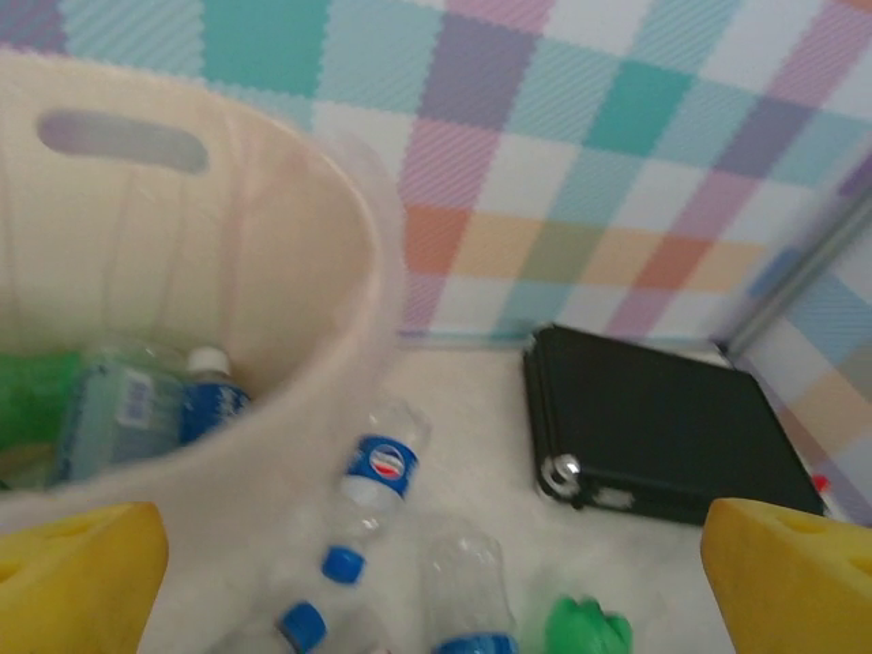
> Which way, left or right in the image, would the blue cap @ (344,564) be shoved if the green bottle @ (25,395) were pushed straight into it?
right
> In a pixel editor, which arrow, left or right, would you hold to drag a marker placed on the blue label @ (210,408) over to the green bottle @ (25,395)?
left
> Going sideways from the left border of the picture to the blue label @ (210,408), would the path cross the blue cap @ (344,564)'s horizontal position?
no
